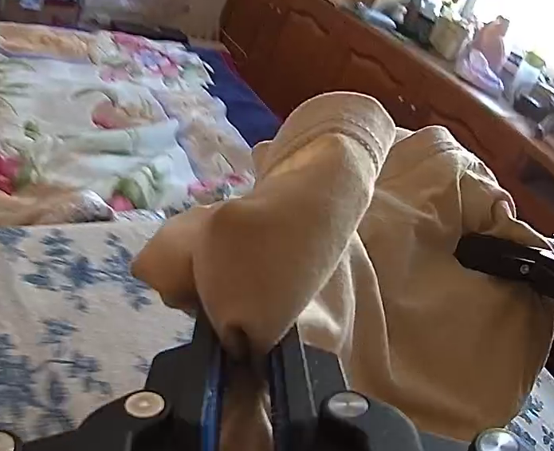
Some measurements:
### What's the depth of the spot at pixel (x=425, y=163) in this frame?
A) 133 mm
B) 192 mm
B

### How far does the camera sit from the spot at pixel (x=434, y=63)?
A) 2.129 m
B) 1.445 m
B

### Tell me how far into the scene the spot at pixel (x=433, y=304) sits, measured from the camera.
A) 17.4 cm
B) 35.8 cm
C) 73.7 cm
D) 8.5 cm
A

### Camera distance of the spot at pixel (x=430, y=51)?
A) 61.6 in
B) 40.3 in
A

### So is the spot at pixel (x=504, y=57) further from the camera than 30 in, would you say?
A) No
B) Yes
B

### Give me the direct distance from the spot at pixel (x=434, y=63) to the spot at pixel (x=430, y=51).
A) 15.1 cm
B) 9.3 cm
A

